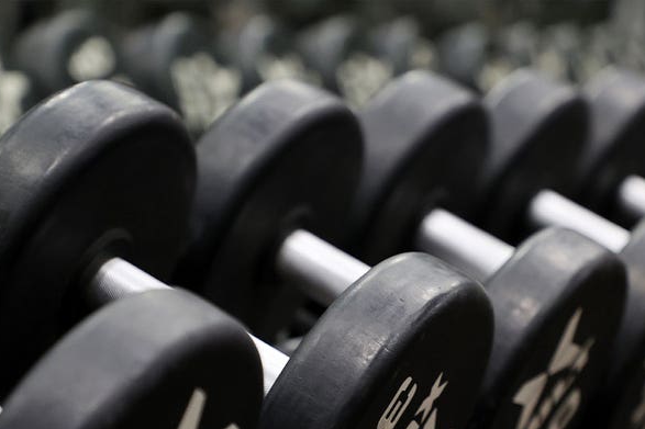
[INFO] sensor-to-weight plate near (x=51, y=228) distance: 0.834 m
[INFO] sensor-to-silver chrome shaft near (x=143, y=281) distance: 0.869 m
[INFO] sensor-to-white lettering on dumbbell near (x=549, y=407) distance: 0.961 m
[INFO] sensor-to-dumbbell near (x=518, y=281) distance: 0.912 m
